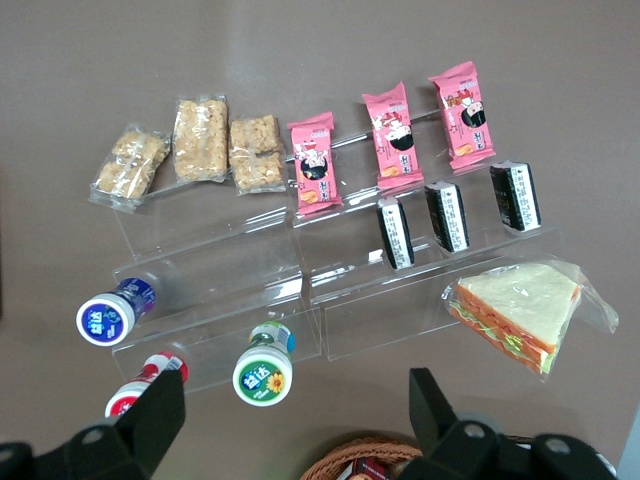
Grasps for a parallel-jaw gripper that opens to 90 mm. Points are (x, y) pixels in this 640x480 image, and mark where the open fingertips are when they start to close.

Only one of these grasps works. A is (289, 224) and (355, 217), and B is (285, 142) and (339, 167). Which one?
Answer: B

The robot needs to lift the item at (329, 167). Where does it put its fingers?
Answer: [[289, 171], [340, 166]]

